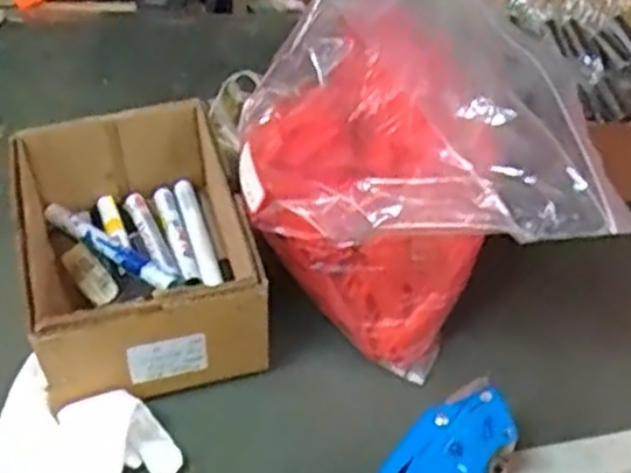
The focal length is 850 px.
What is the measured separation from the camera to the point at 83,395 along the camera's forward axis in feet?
1.779

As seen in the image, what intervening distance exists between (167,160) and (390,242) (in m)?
0.213

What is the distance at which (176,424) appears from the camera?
56.5 centimetres

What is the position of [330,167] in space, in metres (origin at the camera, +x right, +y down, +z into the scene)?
(0.010, -0.046, 0.566)

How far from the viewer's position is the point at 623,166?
0.656 meters

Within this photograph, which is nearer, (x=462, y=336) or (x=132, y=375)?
(x=132, y=375)

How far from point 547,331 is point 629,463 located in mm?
109

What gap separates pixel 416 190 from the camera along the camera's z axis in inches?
18.65

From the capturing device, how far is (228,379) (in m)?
0.580

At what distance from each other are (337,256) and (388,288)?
4.0 cm

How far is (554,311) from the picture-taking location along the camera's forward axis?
627 mm

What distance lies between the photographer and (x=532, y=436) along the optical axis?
55.5 centimetres

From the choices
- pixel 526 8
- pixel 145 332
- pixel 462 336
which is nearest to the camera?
pixel 145 332

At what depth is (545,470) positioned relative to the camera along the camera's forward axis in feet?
1.775

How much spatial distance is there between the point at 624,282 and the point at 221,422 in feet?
1.036

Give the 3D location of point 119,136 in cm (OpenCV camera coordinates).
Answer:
(-14.9, -7.6, 64.0)

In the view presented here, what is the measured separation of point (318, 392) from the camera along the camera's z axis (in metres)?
0.576

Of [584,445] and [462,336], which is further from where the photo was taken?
[462,336]

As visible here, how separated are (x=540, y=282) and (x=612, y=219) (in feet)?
0.672

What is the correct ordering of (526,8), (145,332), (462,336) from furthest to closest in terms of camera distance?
(526,8) > (462,336) > (145,332)

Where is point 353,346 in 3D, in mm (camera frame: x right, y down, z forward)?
(27, 76, 584)

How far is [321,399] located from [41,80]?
45.5 cm

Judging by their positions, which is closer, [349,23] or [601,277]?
[349,23]
